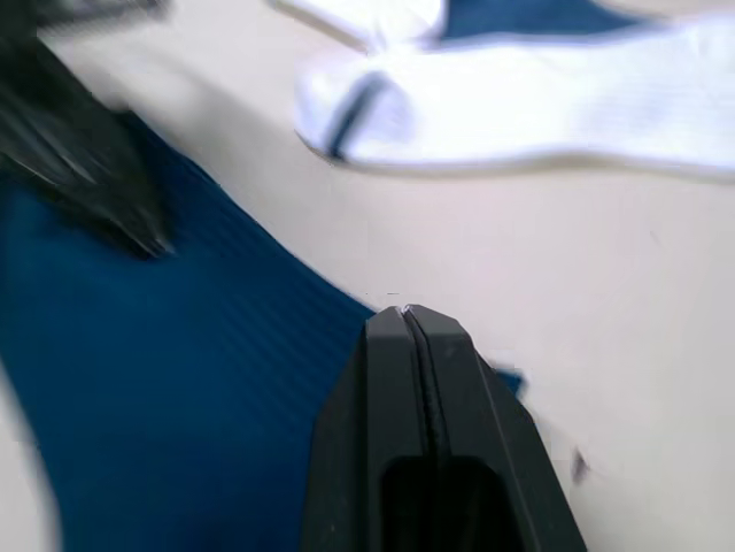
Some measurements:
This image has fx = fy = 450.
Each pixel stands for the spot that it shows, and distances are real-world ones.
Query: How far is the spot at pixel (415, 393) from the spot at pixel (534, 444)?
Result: 0.7 inches
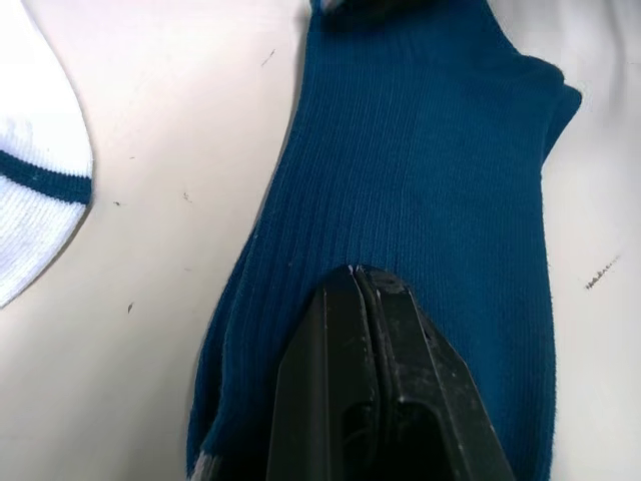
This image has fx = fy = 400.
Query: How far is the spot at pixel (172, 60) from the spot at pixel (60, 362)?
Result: 3.8 inches
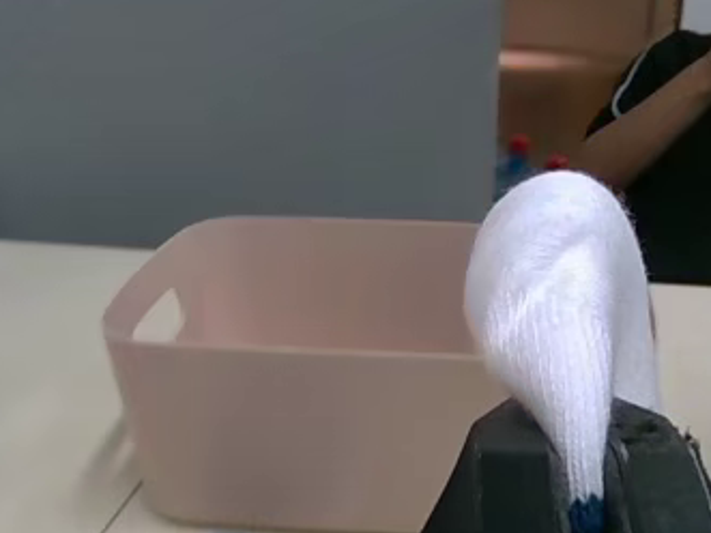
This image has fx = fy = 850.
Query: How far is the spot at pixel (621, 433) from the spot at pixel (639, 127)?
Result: 37.6 inches
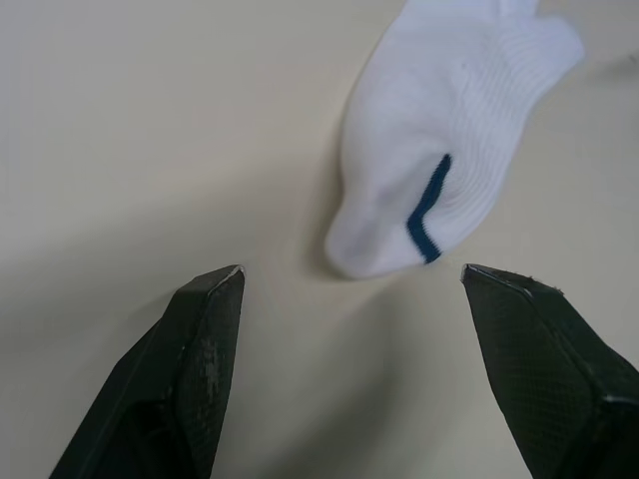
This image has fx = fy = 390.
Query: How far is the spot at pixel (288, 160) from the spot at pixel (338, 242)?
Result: 1.3 inches
